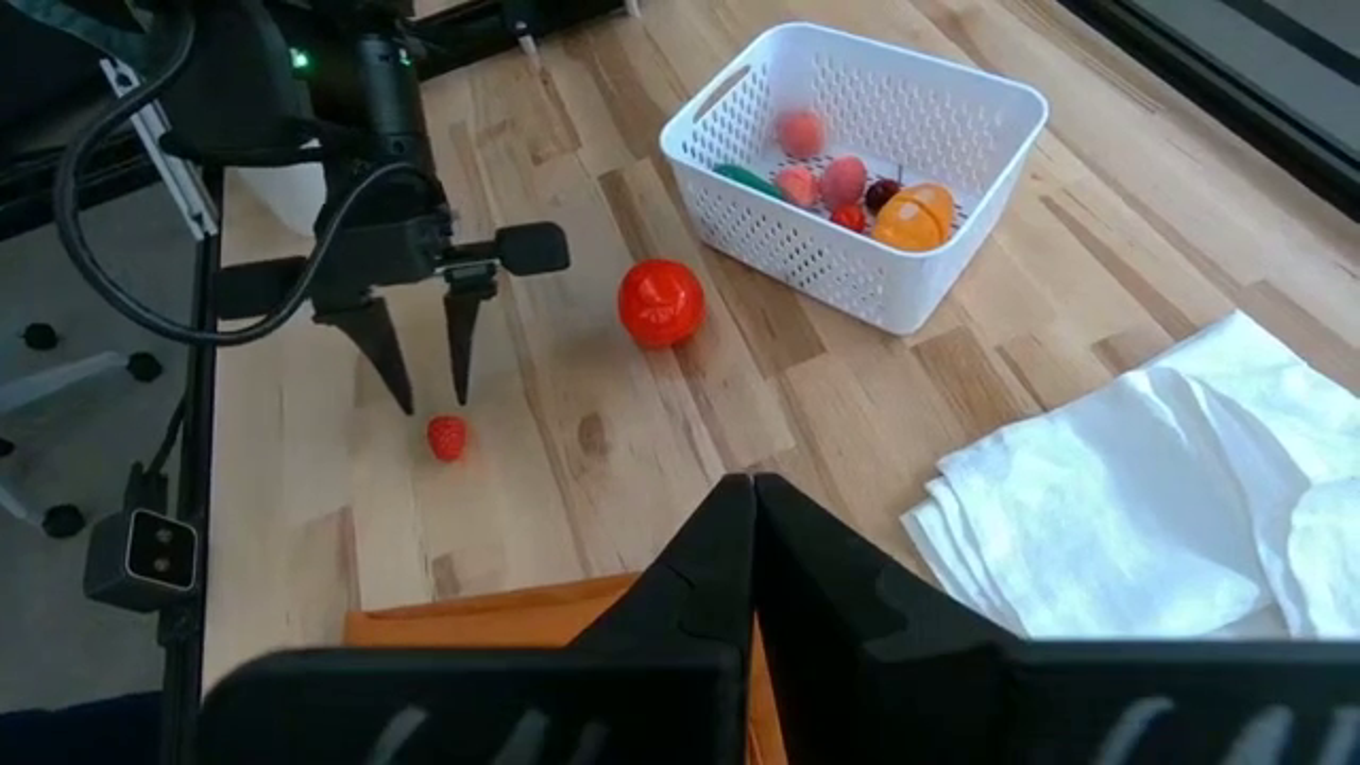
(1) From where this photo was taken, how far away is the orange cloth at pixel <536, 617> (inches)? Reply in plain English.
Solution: The distance between the lens and the orange cloth at pixel <536, 617> is 14.1 inches.
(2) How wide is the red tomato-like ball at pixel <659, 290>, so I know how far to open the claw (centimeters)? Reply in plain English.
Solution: From the image, the width of the red tomato-like ball at pixel <659, 290> is estimated at 5.1 centimeters.
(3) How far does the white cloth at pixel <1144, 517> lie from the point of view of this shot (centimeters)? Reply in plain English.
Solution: The estimated depth of the white cloth at pixel <1144, 517> from the camera is 33.4 centimeters.
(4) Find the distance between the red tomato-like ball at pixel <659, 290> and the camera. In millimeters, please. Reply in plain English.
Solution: Along the camera's viewing axis, the red tomato-like ball at pixel <659, 290> is 422 millimeters out.
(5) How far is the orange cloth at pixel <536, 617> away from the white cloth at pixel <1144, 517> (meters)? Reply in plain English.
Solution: In the real scene, the orange cloth at pixel <536, 617> and the white cloth at pixel <1144, 517> are separated by 0.308 meters, point to point.
